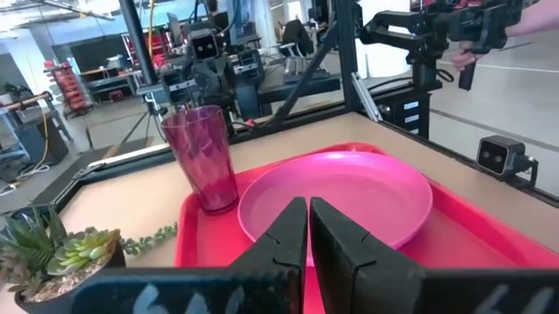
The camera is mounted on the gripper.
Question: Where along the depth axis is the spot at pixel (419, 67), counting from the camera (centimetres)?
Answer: Roughly 83cm.

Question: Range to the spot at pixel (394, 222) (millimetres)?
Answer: Roughly 348mm.

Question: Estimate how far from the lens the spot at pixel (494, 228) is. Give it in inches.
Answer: Roughly 12in.

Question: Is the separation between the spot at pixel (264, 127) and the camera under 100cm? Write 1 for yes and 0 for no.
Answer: 1

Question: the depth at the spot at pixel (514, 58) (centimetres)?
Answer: Roughly 354cm.

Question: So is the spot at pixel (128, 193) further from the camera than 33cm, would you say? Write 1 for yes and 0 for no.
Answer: 1

